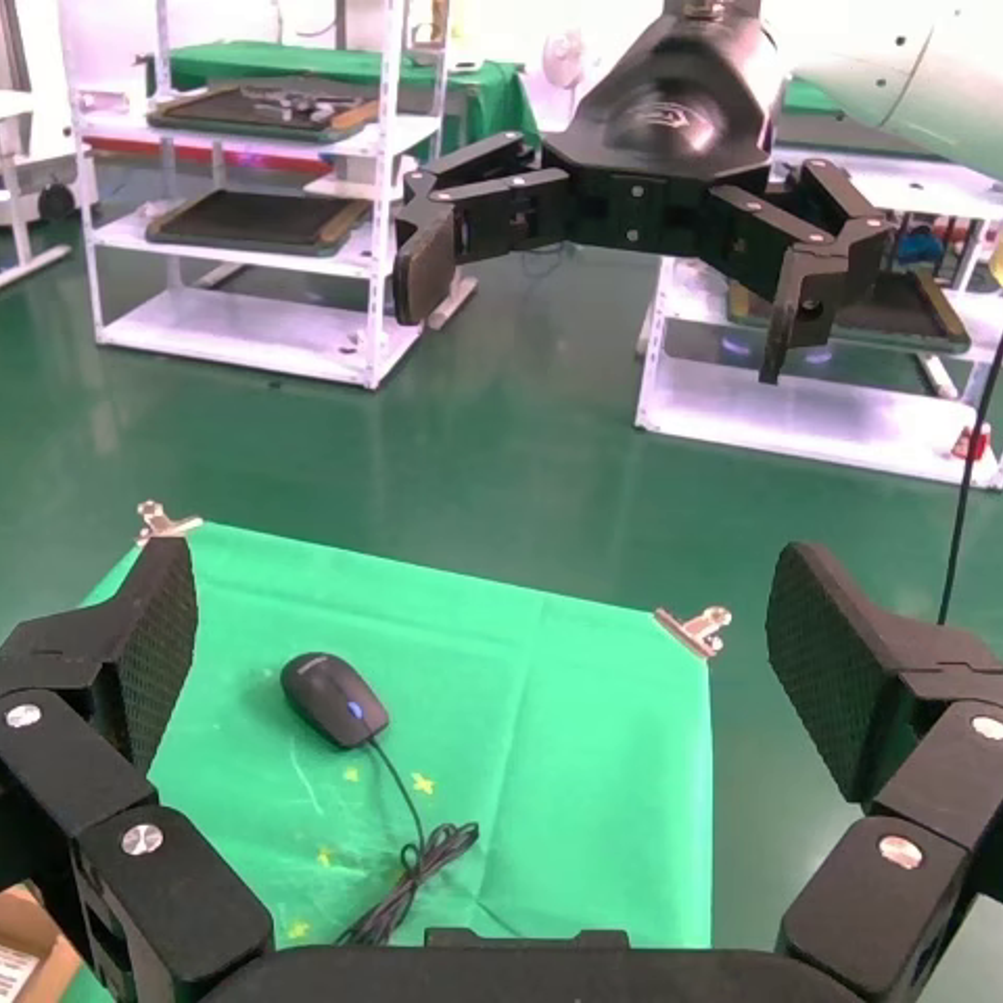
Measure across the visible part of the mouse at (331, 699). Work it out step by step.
True size ≈ 9.3 cm
Edge pixels: (309, 722), (357, 673)
Size in the image = sqrt((357 - 309)^2 + (722 - 673)^2) = 69 px
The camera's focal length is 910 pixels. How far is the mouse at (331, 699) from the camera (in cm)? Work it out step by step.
Depth = focal length * true size / size in the image = 910 * 9.3 / 69 = 122.7 cm
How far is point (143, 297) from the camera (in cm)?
314.4
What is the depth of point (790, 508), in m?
2.27
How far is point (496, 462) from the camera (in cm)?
237.5
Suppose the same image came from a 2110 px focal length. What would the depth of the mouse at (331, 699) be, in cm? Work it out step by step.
Depth = focal length * true size / size in the image = 2110 * 9.3 / 69 = 284.4 cm
